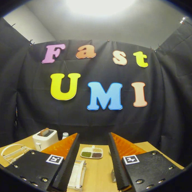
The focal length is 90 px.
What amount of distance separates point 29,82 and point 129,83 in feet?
3.661

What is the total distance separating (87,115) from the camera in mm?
841

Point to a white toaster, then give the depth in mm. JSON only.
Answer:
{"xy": [44, 139], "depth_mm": 424}

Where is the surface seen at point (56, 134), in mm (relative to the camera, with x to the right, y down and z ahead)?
(-296, 334, 596)

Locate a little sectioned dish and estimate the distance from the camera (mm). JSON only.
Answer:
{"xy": [91, 152], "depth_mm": 529}

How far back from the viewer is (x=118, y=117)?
2.827 ft

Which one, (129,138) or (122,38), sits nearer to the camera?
(129,138)

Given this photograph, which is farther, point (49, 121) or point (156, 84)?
point (156, 84)

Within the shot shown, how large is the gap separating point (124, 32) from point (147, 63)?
1400 millimetres

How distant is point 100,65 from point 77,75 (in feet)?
0.902

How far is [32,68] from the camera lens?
864 millimetres

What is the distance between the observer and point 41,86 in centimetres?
84.5

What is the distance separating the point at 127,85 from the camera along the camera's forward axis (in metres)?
0.943

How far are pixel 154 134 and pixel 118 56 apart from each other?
1136 millimetres

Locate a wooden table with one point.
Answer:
(98, 172)

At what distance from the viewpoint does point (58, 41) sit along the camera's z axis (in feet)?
3.287

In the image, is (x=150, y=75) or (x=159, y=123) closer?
(x=159, y=123)

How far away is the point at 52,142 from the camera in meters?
0.484

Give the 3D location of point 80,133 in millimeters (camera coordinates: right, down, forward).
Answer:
(-143, 407, 799)

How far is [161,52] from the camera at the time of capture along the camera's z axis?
932 mm

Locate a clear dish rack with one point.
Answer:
[13, 152]
